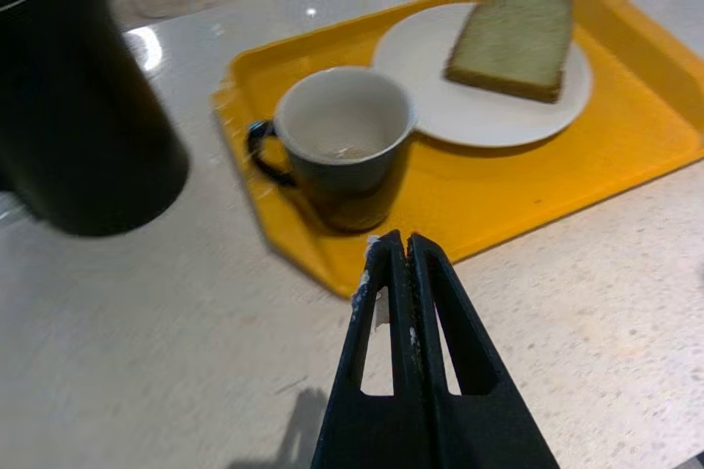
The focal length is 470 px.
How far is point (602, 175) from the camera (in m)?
0.42
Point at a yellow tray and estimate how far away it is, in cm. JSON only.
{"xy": [551, 183], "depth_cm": 41.4}
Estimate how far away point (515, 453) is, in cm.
7.4
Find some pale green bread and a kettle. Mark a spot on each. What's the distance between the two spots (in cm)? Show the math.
Pale green bread: pixel (515, 45), depth ~ 46.9 cm
Kettle: pixel (37, 117), depth ~ 30.0 cm
Offset across the image ~ 38.4 cm
Depth offset = 46.9 - 30.0 = 16.9 cm
Distance = sqrt(offset across the image**2 + depth offset**2) = sqrt(38.4**2 + 16.9**2) = 42.0 cm
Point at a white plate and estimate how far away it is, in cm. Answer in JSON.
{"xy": [477, 124], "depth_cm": 43.9}
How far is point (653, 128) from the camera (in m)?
0.45
